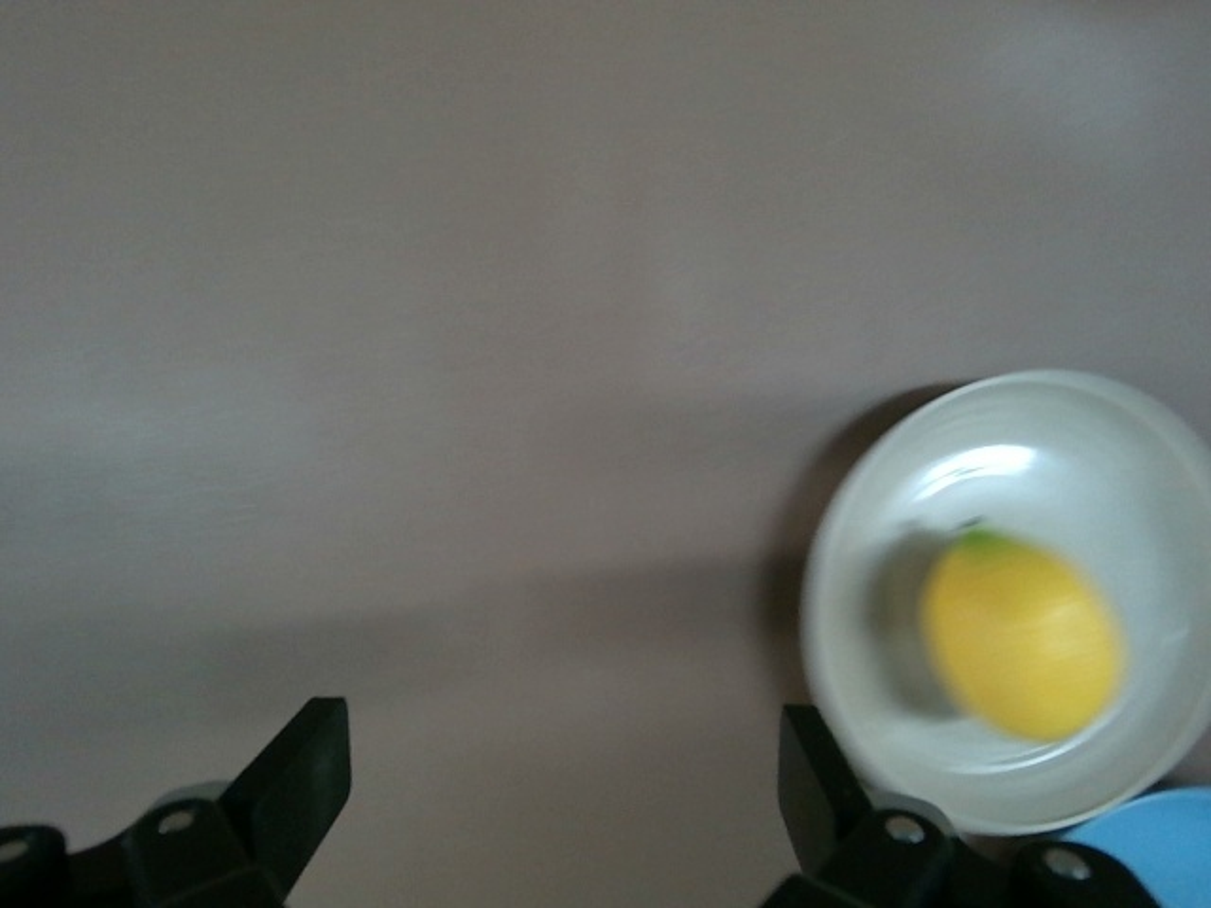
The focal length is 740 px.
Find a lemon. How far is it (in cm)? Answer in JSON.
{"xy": [1024, 638], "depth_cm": 26.9}
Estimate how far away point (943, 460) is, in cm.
31.4
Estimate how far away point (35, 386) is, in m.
0.28
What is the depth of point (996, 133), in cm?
32.0
